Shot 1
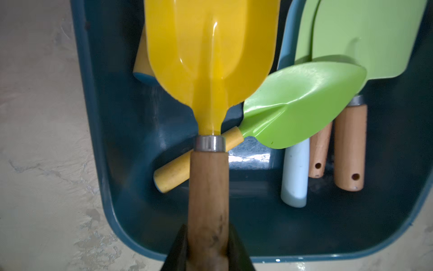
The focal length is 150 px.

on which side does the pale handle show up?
right
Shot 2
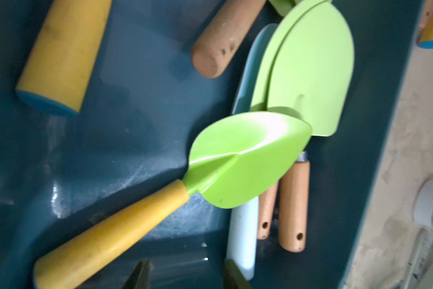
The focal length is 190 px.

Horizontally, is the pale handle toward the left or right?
left
